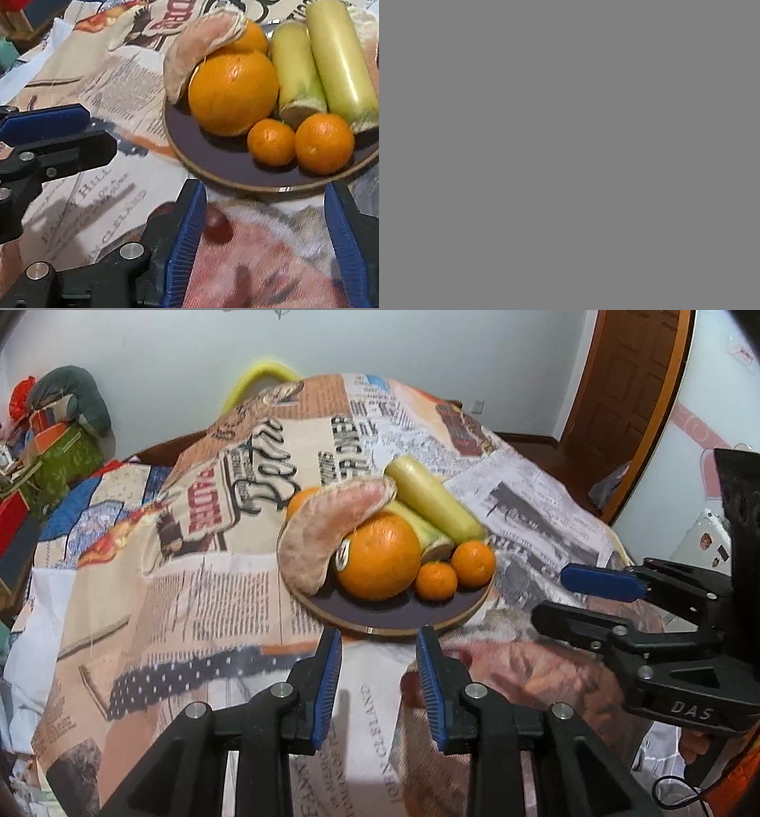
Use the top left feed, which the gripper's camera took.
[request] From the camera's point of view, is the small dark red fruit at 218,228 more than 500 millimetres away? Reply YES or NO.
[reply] NO
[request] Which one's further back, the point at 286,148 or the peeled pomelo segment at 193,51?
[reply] peeled pomelo segment at 193,51
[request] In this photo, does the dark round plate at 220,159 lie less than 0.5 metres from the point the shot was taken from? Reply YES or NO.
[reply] YES
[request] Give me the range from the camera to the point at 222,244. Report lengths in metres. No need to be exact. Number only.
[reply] 0.19
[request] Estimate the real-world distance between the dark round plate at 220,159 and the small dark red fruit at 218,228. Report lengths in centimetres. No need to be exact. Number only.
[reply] 5
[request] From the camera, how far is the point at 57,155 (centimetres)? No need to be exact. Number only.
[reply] 14
